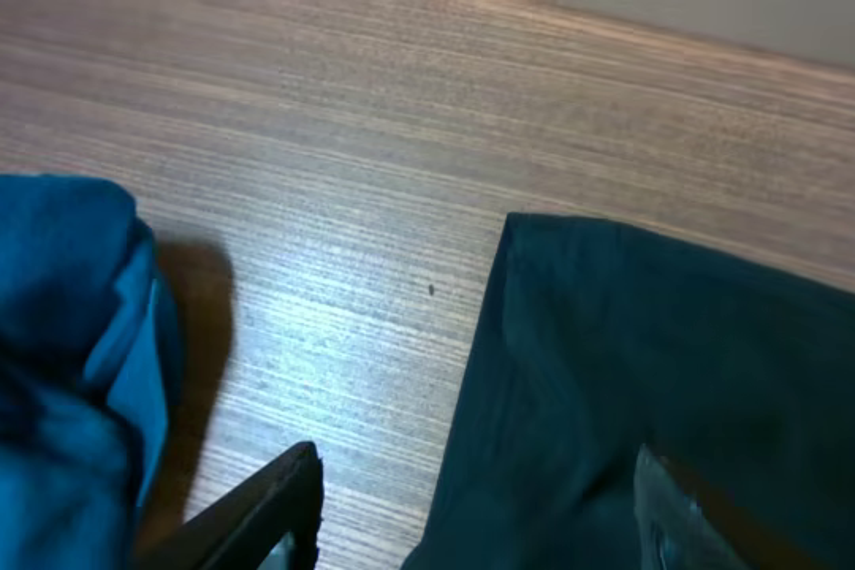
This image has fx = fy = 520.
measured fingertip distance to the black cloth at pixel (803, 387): 160 mm.
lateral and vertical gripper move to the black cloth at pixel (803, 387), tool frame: Right by 124 mm, then down by 49 mm.
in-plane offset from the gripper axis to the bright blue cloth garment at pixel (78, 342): Left by 152 mm, then down by 32 mm.
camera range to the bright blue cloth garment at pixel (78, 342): 192 mm.
